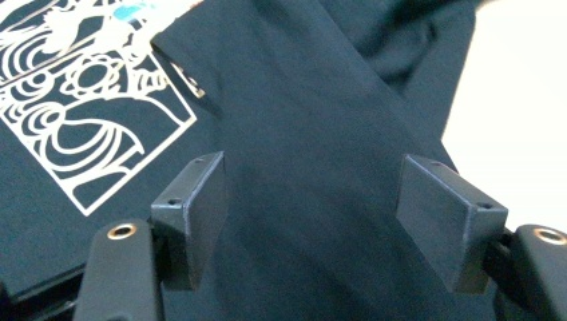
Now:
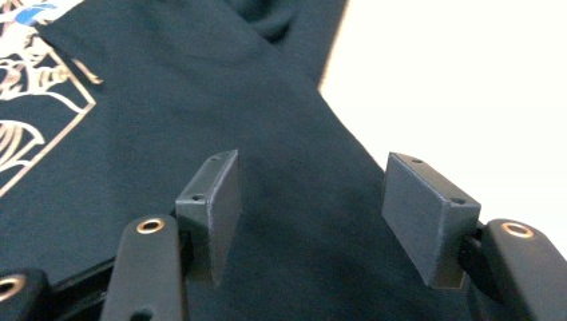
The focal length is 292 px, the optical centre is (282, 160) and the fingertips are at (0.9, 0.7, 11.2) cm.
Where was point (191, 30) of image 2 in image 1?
[308, 62]
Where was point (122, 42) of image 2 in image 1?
[234, 62]
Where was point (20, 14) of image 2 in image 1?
[119, 9]
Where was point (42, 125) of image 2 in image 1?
[142, 132]
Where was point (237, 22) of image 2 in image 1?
[354, 59]
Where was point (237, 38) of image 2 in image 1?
[354, 77]
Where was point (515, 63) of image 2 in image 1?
out of view
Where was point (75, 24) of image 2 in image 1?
[185, 35]
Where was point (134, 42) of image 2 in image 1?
[246, 64]
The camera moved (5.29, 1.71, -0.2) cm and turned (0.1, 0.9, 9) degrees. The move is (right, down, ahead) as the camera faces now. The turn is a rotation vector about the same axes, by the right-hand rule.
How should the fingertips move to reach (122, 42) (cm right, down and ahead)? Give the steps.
Match in image 1: (234, 62)
Lens distortion: small
Corrected for the turn = (234, 62) rotated by (-0.1, -0.9, -9) degrees = (215, 71)
Parallax in x = 215 - 122 = 93 px
Pixels from centre = 215 - 282 = -67 px
Depth = (focal length × move right - pixels from centre × move ahead) / parallax = (292 × 5.29 - (-67) × (-0.2)) / 93 = (1544.68 - 13.4) / 93 = 1531.28 / 93 = 16.5 cm
Right of the camera ≈ -9.2 cm
Down from the camera ≈ -6.7 cm
From the fingertips = (right, down, depth) - fingertips = (-9.2, -6.7, 16.5) - (0.9, 0.7, 11.2) = (-10.1, -7.4, 5.3) cm
If I closed now, would that point be between the fingertips? no
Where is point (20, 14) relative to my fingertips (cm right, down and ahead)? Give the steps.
Match in image 1: (119, 9)
Lens distortion: small
Corrected for the turn = (119, 9) rotated by (-0.1, -0.9, -9) degrees = (91, 36)
Parallax in x = 91 - 20 = 71 px
Pixels from centre = 91 - 282 = -191 px
Depth = (focal length × move right - pixels from centre × move ahead) / parallax = (292 × 5.29 - (-191) × (-0.2)) / 71 = (1544.68 - 38.2) / 71 = 1506.48 / 71 = 21.2 cm
Right of the camera ≈ -19.2 cm
Down from the camera ≈ -10.7 cm
From the fingertips = (right, down, depth) - fingertips = (-19.2, -10.7, 21.2) - (0.9, 0.7, 11.2) = (-20.1, -11.4, 10.0) cm
If I closed now, would that point be between the fingertips? no
